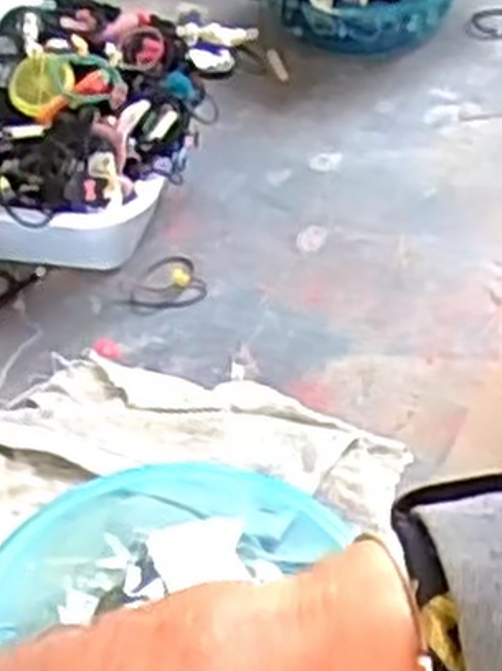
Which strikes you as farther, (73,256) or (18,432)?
(73,256)

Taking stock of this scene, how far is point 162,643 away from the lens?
0.277m

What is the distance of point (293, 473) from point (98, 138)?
0.300m

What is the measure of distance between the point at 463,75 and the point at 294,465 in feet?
1.694

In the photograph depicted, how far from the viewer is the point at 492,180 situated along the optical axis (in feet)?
3.299

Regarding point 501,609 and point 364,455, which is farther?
point 364,455

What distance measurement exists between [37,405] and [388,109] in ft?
1.534

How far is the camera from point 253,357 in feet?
2.805

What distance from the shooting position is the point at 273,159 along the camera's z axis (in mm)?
1036

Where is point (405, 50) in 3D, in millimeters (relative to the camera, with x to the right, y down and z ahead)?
(151, -280, 1154)

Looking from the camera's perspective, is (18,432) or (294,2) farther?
(294,2)

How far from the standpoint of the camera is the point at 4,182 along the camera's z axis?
88.2cm

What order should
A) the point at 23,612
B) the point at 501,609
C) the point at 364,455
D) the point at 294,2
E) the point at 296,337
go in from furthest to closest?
the point at 294,2 > the point at 296,337 > the point at 364,455 > the point at 23,612 > the point at 501,609

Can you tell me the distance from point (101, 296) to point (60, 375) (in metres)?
0.088

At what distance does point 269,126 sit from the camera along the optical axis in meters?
1.083

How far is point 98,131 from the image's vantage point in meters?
0.885

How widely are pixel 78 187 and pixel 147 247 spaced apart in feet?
0.300

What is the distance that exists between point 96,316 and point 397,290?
23.1 centimetres

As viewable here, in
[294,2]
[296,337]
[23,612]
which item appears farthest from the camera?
[294,2]

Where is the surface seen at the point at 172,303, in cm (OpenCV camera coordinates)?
(-6.0, -2.5, 89.7)

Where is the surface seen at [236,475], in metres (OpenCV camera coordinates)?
(-0.008, 0.082, 0.692)

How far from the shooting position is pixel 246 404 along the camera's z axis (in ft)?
2.657

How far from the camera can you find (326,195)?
3.290 ft
